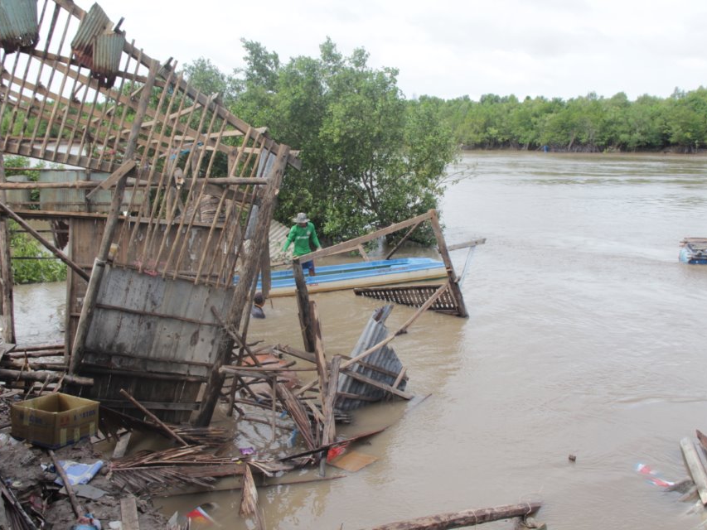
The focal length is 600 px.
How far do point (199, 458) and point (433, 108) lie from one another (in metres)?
13.9

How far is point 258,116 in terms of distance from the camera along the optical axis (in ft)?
50.5

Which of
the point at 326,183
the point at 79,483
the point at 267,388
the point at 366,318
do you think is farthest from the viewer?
the point at 326,183

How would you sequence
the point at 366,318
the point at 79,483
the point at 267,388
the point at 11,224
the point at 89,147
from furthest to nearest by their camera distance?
the point at 366,318 → the point at 11,224 → the point at 267,388 → the point at 89,147 → the point at 79,483

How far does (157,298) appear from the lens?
5.40 metres

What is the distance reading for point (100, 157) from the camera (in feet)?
16.9

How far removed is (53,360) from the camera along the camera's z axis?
744 cm

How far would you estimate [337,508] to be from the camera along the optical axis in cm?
542

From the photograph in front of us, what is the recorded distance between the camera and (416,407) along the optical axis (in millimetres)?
7562

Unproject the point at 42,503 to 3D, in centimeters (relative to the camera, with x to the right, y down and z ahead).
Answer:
(-203, 155, 392)

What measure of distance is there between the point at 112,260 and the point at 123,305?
42cm

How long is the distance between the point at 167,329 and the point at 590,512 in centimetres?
427

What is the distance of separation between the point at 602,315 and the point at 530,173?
100 feet

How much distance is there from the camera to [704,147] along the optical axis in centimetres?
5772

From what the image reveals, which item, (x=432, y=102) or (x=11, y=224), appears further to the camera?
(x=432, y=102)

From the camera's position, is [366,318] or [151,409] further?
[366,318]

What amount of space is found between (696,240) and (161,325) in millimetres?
15814

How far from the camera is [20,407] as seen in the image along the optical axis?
15.1 ft

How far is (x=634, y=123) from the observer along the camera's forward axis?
5804cm

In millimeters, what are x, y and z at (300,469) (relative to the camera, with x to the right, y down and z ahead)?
(-514, 1985, 5849)

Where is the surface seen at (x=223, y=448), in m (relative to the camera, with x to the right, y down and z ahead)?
(-1.29, 1.81, 5.96)

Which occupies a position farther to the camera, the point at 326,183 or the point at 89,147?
the point at 326,183

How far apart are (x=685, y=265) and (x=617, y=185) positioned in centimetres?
1787
